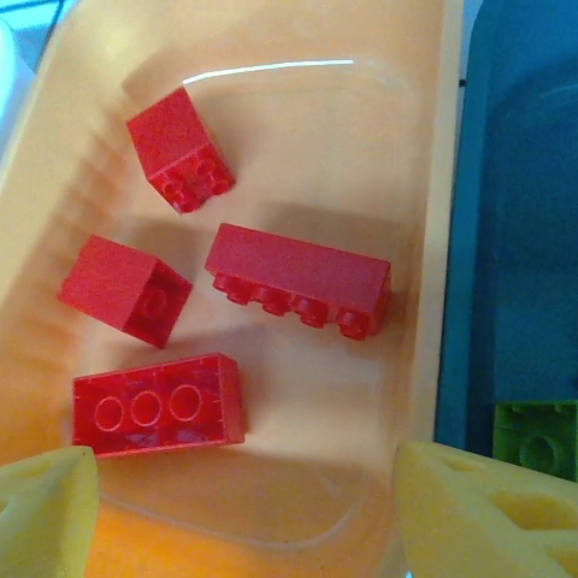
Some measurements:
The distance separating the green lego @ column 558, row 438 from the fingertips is 9.6 cm.
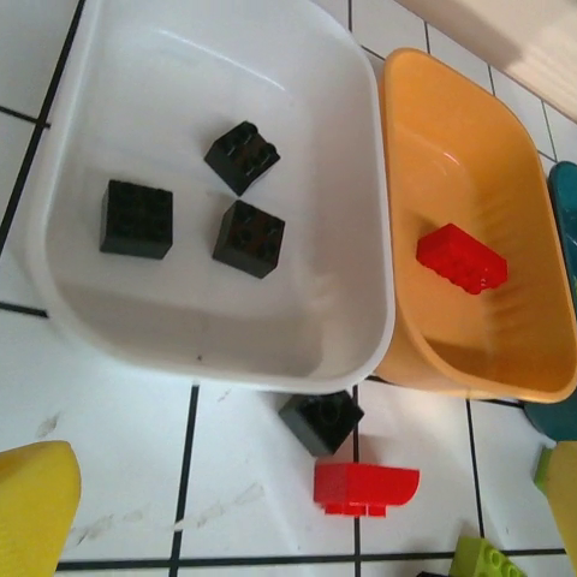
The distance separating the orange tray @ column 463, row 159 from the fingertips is 38.6 cm.
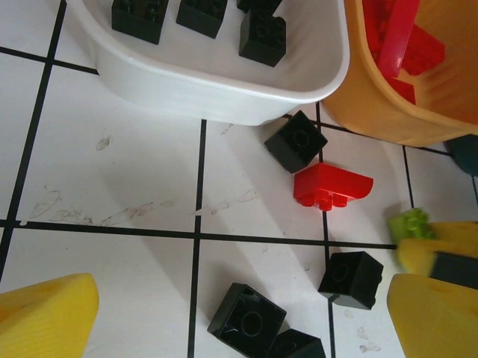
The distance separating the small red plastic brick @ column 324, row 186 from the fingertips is 12.1 cm.
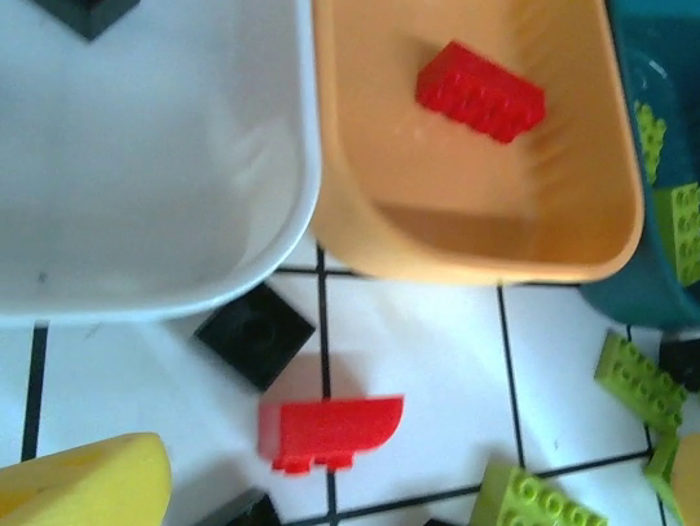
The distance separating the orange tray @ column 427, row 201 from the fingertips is 18.1 cm.
